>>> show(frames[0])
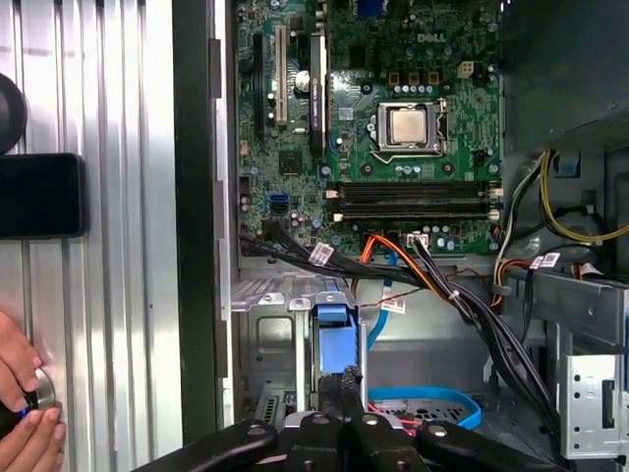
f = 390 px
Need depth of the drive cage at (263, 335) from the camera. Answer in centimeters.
37.9 centimeters.

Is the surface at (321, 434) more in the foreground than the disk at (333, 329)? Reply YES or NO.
YES

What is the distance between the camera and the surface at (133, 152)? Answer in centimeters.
Around 37.7 centimeters.

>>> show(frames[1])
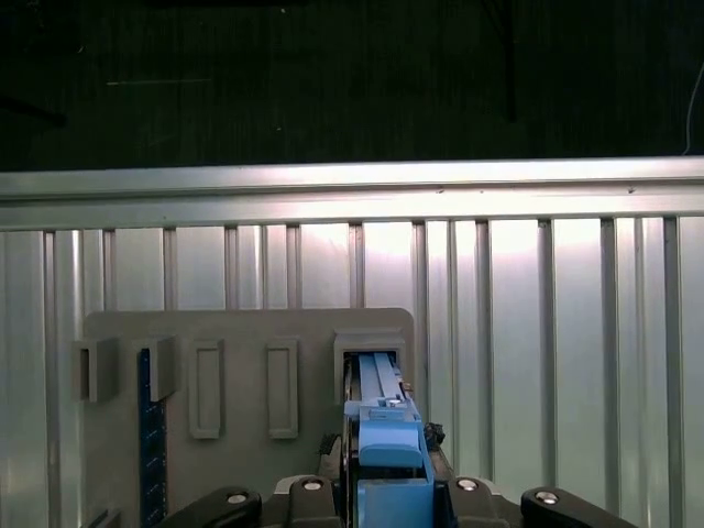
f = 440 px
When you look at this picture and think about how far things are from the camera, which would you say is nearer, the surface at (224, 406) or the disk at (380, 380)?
Pretty sure it's the disk at (380, 380).

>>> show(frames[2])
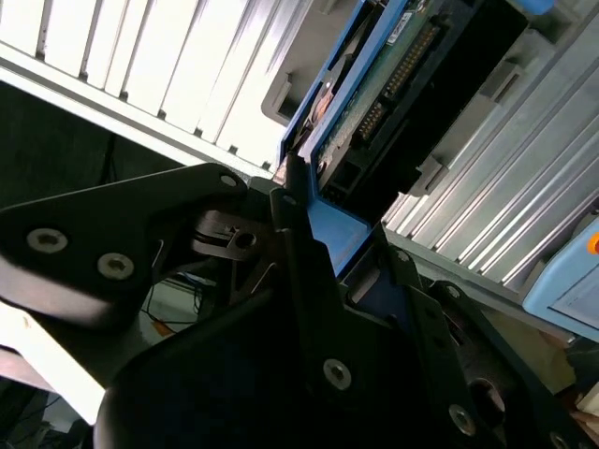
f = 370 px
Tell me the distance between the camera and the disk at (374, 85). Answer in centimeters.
Around 13.2 centimeters.

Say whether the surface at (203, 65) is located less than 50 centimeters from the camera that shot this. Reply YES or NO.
YES

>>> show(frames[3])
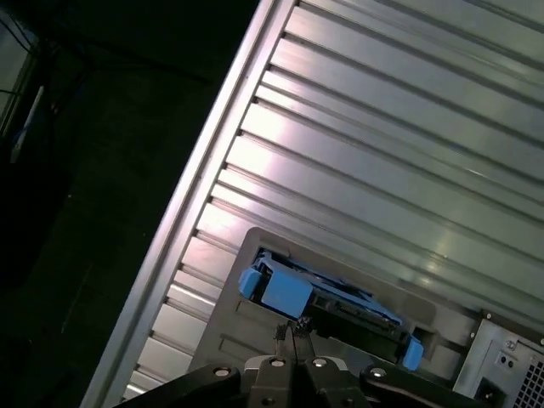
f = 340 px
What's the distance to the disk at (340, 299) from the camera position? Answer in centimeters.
Around 21.5 centimeters.

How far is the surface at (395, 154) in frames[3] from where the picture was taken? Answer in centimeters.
The depth is 36.3 centimeters.

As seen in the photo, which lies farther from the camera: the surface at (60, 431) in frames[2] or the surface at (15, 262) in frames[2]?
The surface at (60, 431) in frames[2] is further.

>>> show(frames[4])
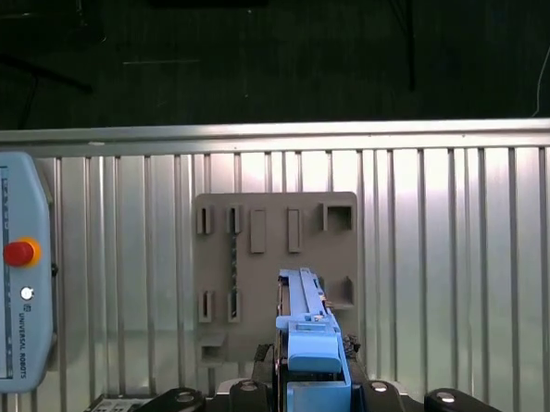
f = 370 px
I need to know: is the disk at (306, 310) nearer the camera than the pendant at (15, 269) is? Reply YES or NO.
YES

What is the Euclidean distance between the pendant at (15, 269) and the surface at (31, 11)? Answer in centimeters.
I get 112.3 centimeters.

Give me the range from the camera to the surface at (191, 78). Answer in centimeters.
Maybe 129.1 centimeters.

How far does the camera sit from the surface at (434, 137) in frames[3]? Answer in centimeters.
I'd estimate 36.2 centimeters.

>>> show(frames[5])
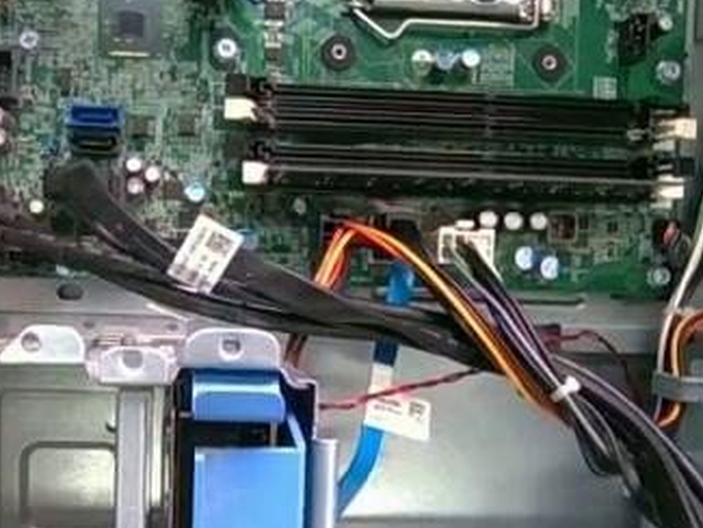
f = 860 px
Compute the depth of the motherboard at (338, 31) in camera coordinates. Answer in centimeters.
30.4 centimeters, roughly.

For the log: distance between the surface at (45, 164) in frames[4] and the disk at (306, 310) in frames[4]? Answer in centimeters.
Around 45.2 centimeters, point to point.

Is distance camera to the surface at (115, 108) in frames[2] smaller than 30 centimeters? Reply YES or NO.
NO

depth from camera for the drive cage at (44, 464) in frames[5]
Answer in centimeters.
Estimated at 29.1 centimeters.

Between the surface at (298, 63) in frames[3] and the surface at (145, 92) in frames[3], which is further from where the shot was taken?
The more distant is the surface at (145, 92) in frames[3].

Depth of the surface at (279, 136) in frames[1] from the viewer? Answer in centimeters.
It's 107.8 centimeters away.

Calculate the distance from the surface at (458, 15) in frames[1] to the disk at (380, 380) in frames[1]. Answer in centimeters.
That's roughly 114.0 centimeters.

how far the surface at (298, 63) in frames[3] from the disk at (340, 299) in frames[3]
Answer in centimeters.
My estimate is 26.7 centimeters.

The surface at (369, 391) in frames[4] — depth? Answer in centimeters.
10.8 centimeters or so.

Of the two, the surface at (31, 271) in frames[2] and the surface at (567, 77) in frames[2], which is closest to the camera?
It's the surface at (31, 271) in frames[2].

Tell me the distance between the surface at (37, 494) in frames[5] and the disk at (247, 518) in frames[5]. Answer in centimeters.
Approximately 16.9 centimeters.

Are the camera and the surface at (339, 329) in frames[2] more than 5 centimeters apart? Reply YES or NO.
YES

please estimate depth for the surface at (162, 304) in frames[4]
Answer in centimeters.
It's 47.9 centimeters away.

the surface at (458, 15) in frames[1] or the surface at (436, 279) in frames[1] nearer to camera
I'd say the surface at (436, 279) in frames[1].

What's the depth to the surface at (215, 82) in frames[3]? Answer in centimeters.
Estimated at 118.4 centimeters.

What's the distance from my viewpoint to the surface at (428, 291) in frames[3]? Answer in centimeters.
I'd say 35.9 centimeters.

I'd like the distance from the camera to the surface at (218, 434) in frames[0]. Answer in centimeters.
About 10.3 centimeters from the camera.

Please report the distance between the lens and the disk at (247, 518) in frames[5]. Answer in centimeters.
Estimated at 15.3 centimeters.

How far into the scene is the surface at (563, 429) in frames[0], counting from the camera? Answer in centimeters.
22.5 centimeters, roughly.

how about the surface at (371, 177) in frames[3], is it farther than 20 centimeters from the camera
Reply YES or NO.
YES

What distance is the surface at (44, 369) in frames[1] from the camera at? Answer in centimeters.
Roughly 27.7 centimeters.

